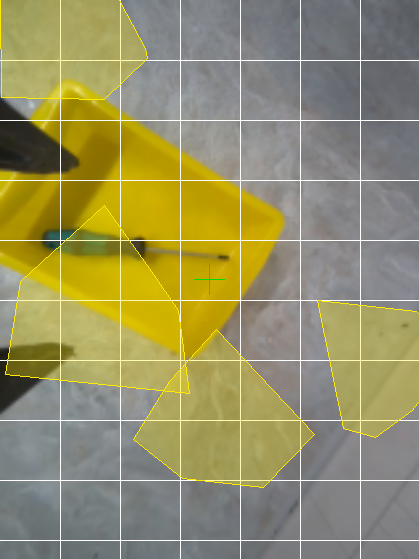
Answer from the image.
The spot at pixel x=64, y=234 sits 265 millimetres from the camera.
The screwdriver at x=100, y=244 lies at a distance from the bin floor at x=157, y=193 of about 92 millimetres.
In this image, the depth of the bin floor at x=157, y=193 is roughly 294 millimetres.
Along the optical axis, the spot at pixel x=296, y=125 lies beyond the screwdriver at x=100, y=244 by 43 millimetres.
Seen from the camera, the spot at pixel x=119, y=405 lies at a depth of 322 millimetres.
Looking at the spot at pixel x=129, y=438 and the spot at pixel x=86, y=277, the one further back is the spot at pixel x=129, y=438.
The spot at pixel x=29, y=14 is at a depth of 250 millimetres.
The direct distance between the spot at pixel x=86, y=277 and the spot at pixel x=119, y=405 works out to 181 millimetres.
